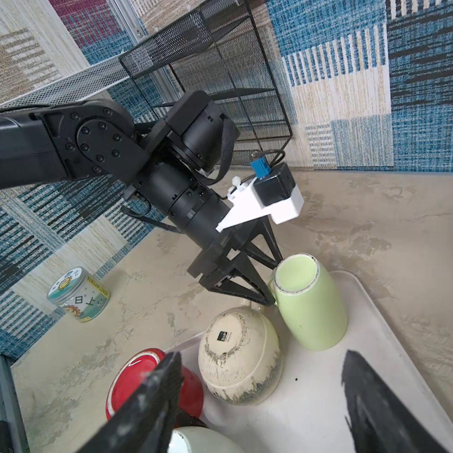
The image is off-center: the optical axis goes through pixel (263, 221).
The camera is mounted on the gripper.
<question>Hey, could you tell me where the green mug sits relative to the gripper camera? Give me x, y, z in millimeters, with the axes defined as x forward, y left, z up.</question>
<answer>284, -45, -67</answer>
